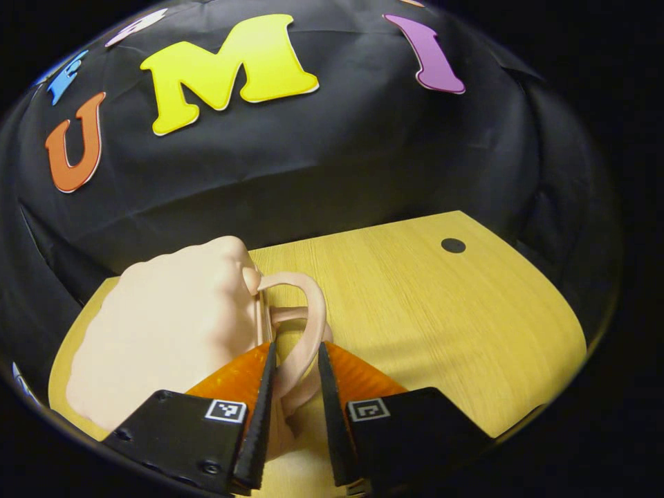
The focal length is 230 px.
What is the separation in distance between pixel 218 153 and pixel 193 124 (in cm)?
9.3

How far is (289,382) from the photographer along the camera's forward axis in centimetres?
10.7

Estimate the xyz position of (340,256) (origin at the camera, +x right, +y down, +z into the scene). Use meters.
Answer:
(0.017, 0.017, 0.424)

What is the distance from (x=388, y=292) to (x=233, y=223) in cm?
33.8

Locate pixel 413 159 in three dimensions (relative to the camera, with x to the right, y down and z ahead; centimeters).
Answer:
(18.9, -22.4, 43.0)

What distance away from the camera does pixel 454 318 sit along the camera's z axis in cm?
27.0

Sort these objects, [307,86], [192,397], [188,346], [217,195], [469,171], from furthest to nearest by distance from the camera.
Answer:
[469,171]
[217,195]
[307,86]
[188,346]
[192,397]

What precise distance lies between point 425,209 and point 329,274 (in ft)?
1.071

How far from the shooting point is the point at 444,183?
485mm

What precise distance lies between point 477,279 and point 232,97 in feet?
1.889

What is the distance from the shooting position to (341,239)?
47.4cm

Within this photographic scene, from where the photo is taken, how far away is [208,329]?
0.353 feet

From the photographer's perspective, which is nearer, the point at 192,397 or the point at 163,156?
the point at 192,397

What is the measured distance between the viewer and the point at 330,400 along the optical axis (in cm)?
7.1

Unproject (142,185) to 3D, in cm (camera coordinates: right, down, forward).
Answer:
(-38.8, -15.6, 31.3)

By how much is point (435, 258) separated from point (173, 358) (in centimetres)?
42.0

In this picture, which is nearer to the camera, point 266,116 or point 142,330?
point 142,330

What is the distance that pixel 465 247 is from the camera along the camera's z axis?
403mm

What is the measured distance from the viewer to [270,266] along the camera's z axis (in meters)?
0.418

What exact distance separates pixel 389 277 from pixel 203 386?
0.332 meters

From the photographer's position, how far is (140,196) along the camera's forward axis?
322mm

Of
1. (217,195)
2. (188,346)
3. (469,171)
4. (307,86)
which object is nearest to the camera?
(188,346)
